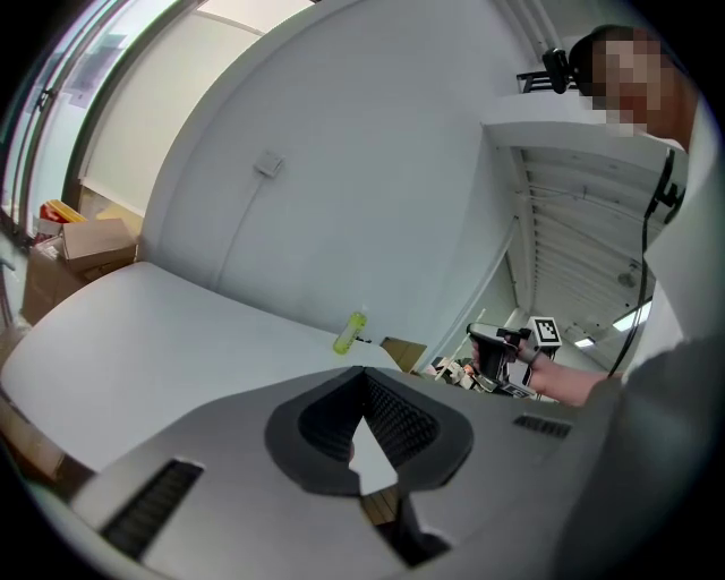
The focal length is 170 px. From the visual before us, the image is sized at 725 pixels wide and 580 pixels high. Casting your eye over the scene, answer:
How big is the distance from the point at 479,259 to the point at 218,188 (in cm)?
187.9

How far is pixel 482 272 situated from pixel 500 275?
50.89 inches

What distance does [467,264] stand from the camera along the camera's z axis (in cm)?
132.3

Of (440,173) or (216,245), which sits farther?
(440,173)

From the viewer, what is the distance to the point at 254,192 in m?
0.508

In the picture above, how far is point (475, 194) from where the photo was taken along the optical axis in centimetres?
101.8

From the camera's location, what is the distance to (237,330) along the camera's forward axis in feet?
1.455

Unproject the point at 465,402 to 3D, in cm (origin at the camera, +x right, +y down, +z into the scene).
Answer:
(4.8, 5.3, 6.4)

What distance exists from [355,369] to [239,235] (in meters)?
0.685

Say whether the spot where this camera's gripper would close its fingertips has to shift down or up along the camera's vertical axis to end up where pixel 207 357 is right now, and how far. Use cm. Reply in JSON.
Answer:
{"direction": "down", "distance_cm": 11.1}

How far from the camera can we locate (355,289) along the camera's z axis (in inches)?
35.12

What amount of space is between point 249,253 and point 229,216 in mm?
157

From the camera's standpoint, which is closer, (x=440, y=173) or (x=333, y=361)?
(x=333, y=361)

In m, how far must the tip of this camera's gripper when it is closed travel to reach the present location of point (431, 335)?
1.611

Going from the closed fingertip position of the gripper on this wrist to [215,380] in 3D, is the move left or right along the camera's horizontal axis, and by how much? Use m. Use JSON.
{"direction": "left", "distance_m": 0.330}

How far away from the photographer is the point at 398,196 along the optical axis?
77.1 cm

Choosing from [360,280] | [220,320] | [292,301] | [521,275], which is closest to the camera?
[220,320]

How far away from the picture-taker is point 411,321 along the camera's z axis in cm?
125.9

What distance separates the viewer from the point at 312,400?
0.066 metres

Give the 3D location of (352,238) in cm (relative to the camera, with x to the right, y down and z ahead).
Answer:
(-4.3, -23.0, 76.4)

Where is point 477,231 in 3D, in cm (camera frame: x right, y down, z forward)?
(93.9, -46.6, 120.6)

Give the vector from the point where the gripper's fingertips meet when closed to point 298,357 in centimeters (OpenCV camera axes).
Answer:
(-21.2, 16.7, 39.6)

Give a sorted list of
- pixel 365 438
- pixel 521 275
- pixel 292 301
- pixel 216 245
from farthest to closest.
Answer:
pixel 521 275 → pixel 292 301 → pixel 216 245 → pixel 365 438

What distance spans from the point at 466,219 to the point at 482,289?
921 millimetres

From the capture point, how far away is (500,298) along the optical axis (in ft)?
9.088

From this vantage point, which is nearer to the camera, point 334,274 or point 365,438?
point 365,438

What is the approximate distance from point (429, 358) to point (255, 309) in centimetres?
177.2
